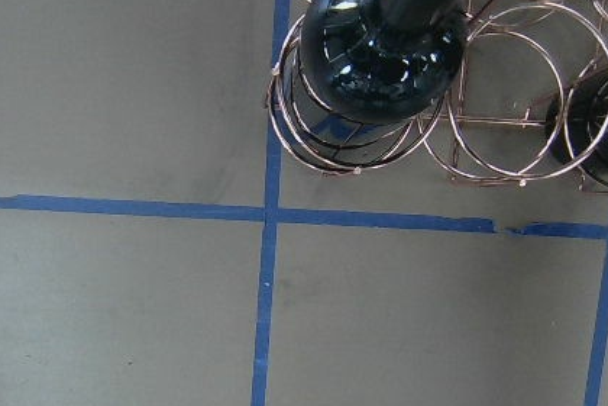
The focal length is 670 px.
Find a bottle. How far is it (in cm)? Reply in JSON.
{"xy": [385, 25], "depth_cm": 25.1}
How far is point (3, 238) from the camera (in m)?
0.461
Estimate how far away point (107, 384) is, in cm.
47.7
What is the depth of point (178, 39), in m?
0.439
